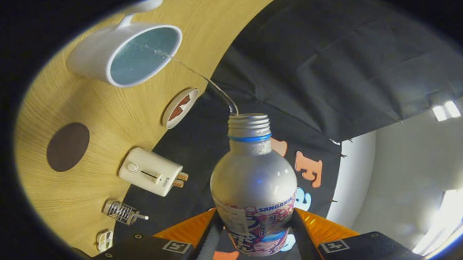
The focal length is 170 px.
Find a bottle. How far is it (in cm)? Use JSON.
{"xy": [253, 183], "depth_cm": 10.0}
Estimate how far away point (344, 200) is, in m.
1.27
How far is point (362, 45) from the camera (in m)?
0.45
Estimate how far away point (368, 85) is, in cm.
62.6
